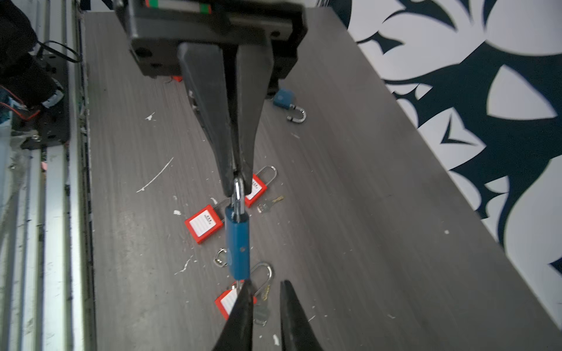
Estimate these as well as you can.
Q: What's the camera's distance to the spot at x=178, y=314? No need to be exact.
A: 27cm
Q: Measure the spot at x=178, y=314 to the spot at x=371, y=268, straight line. No need to be exact.
A: 31cm
Q: Could you tell me how far apart the spot at x=426, y=42 and the spot at x=79, y=293 really are? No need to be exact.
A: 80cm
Q: Give me the range from the camera to the spot at x=109, y=205. No need to be exact.
A: 31cm
Q: How far back from the lens is the spot at x=496, y=63? No need to be exact.
A: 38cm
Q: Say how far the spot at x=131, y=102 is from the spot at x=496, y=63. No need to be exact.
A: 71cm
Q: Let me know the depth of the spot at x=79, y=293. No need to be exact.
A: 26cm
